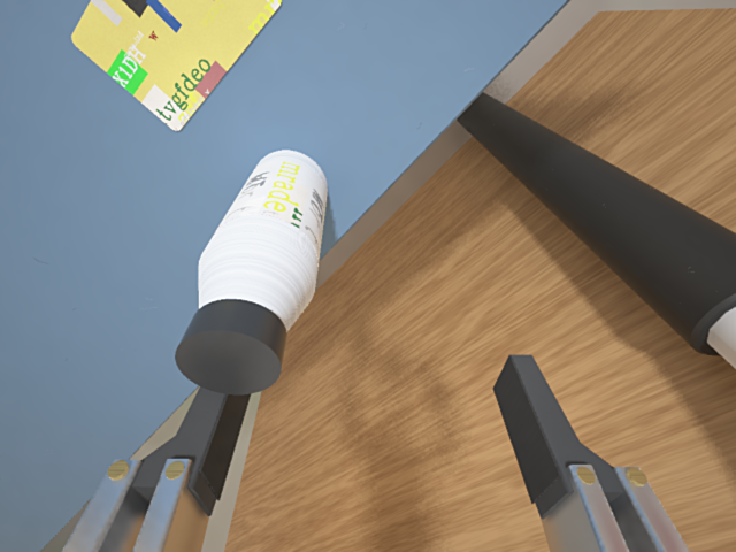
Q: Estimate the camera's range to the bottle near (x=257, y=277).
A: About 10.9 cm.
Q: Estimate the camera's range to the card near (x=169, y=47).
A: About 15.8 cm.
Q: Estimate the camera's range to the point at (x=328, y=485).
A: About 64.1 cm.
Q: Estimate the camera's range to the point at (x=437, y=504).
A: About 45.5 cm.
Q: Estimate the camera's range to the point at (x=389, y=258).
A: About 93.7 cm.
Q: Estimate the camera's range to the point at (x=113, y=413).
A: About 34.0 cm.
